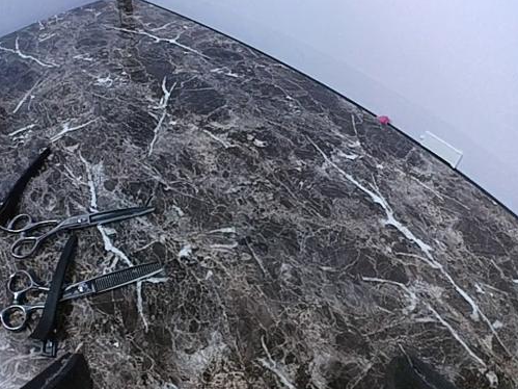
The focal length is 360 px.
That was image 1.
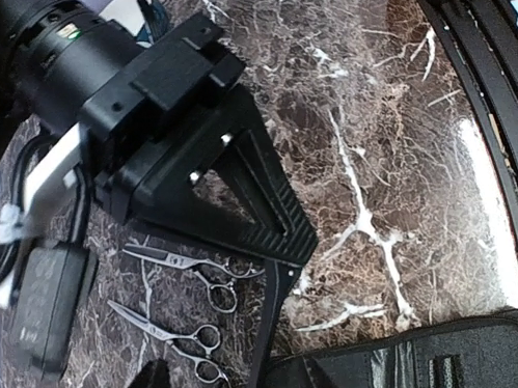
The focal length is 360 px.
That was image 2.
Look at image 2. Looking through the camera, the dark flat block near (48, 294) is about 4.0 in away.
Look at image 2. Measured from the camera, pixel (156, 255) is 13.3 in away.
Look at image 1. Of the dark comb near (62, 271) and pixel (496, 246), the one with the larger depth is pixel (496, 246).
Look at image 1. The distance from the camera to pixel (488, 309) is 11.4 in.
